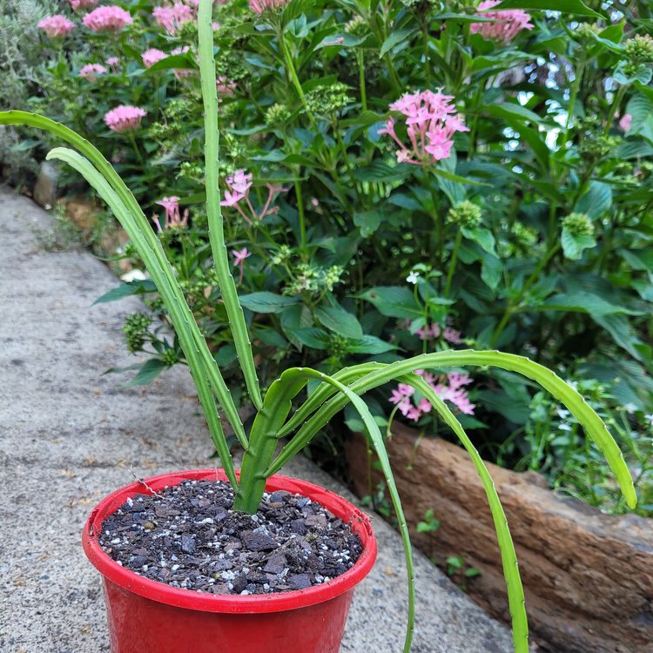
Is the pot rim at a shallower depth than the pink flower cluster seen at (440, 389)? Format: JSON
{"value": true}
Depth check: which is nearer the camera, point (78, 497) or the green leaf seen at (164, 287)? Format: JSON
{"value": "green leaf seen at (164, 287)"}
How far away does point (412, 107) sit from the point where this was shot? Measure in centimeters. Format: JSON
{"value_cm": 68.0}
Estimate the camera's range to point (516, 204). Measure in centimeters. Format: JSON
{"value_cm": 86.9}
I need to know: is point (622, 393) over 150 cm from the camera? Format: JSON
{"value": false}
Estimate how far the green leaf seen at (164, 287) lies from the pink flower cluster seen at (440, 389) in the physical scene. Measure in centimeters. Format: JSON
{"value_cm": 28.6}
